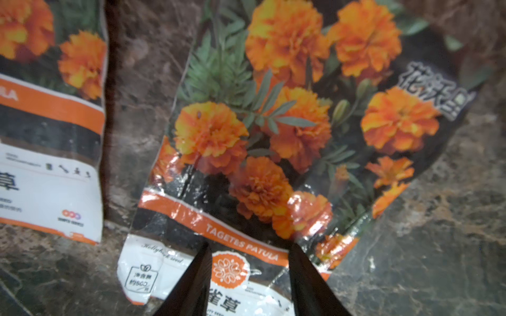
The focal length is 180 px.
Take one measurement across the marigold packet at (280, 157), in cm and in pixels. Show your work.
Actual size ≈ 10.7 cm
Opposite edges: (169, 120), (396, 197)
Size in pixels = √((396 - 169)² + (197 - 120)²) = 240 px
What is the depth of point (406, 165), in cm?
7.9
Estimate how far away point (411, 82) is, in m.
0.067
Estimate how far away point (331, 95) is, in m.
0.069
